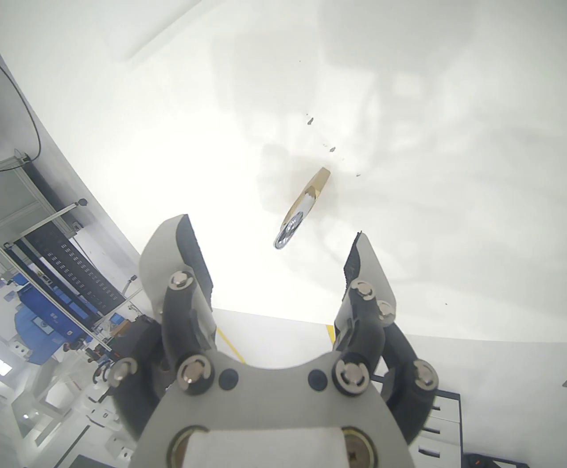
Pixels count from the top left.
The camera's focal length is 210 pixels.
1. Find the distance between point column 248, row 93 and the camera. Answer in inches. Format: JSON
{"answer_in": 5.5}
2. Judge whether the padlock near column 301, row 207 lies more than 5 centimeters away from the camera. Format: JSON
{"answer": true}
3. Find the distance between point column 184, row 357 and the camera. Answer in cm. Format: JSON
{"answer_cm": 6.3}
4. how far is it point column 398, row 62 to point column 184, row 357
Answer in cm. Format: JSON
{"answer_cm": 16.1}
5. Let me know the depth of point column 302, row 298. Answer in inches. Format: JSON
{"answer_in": 9.8}
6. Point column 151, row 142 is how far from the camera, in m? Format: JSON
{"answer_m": 0.199}
